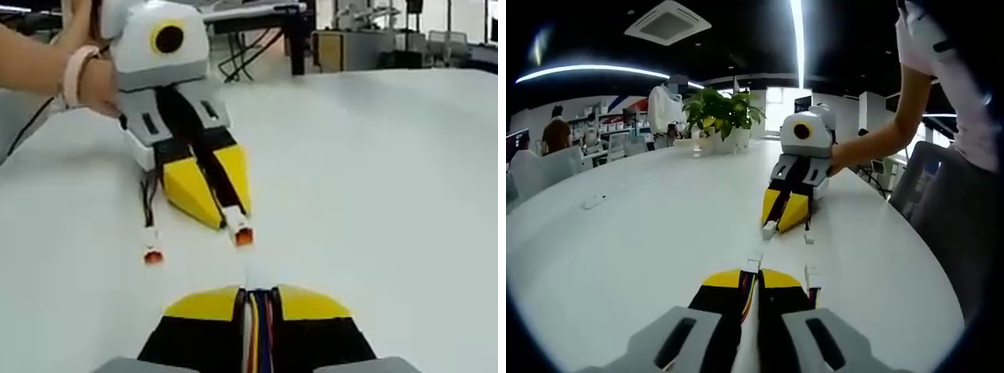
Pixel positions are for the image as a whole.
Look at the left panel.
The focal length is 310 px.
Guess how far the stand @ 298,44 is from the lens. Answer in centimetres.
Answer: about 70 centimetres
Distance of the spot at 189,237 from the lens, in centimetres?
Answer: about 18 centimetres
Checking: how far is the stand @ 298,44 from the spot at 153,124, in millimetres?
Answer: about 605 millimetres
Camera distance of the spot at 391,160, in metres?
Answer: about 0.26 metres
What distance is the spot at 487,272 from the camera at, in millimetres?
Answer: about 128 millimetres
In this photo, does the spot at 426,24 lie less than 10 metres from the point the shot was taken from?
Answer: yes
